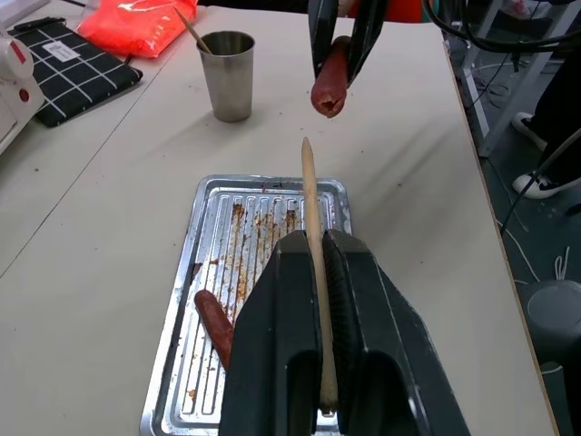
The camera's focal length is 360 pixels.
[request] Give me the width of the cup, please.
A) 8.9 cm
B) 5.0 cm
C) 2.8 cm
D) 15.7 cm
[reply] B)
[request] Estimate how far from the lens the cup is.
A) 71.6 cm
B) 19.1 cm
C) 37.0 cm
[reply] C)
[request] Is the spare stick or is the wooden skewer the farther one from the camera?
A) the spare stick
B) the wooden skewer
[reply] A)
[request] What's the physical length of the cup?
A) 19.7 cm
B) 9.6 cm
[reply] B)
